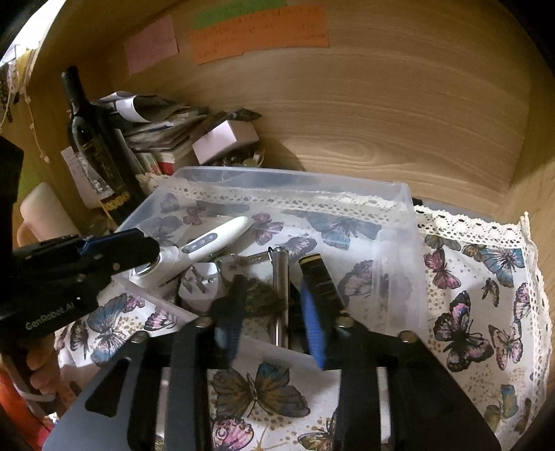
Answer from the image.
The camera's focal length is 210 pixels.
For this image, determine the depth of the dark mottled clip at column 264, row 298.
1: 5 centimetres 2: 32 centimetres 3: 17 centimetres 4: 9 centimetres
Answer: 3
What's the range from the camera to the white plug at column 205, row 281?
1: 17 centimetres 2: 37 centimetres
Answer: 1
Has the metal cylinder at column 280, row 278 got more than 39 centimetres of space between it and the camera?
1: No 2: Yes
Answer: 1
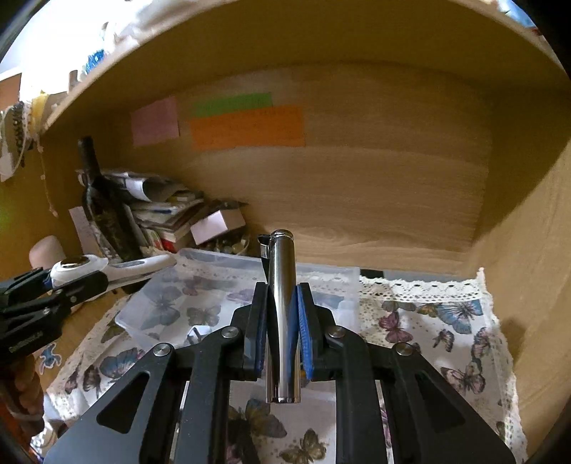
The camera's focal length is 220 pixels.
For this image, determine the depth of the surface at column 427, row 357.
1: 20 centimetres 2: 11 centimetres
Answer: 1
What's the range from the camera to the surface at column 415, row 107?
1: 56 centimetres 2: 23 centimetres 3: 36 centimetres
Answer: 2
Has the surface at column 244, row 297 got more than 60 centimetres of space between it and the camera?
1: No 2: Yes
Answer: 1
